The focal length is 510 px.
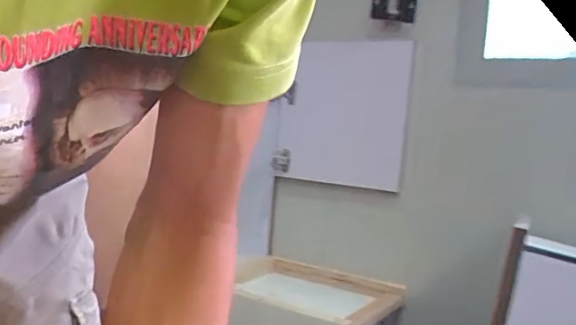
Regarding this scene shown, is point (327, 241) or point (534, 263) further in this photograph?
point (327, 241)

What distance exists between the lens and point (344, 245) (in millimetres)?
1338

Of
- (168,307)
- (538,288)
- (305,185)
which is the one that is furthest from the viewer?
(305,185)

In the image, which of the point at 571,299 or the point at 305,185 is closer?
the point at 571,299

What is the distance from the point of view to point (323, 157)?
4.259 feet

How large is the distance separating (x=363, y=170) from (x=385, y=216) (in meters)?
0.13

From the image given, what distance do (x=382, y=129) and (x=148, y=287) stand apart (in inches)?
40.22

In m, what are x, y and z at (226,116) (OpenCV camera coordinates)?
(-0.034, -0.026, 0.284)

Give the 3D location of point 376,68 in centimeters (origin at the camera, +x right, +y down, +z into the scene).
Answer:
(22.0, -23.3, 126.7)

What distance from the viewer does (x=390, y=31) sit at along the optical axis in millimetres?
1266

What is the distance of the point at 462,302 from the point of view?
1189 mm

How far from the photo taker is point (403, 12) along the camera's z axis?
1.16m

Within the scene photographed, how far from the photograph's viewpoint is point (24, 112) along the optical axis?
0.767ft

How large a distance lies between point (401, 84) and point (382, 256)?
0.42 meters

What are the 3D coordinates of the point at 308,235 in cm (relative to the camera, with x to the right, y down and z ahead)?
(5.6, 20.3, 143.0)

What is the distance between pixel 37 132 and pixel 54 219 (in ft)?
0.82

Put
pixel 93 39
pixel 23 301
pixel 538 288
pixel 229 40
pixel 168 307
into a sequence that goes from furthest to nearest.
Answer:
pixel 538 288 → pixel 23 301 → pixel 168 307 → pixel 229 40 → pixel 93 39

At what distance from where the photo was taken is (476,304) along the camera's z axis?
1142mm

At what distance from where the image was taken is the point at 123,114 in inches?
10.49

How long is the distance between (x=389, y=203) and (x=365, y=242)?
0.394ft

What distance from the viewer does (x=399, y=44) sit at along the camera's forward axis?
1.25m

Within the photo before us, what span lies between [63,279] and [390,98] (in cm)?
94.6

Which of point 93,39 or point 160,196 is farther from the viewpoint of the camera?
point 160,196
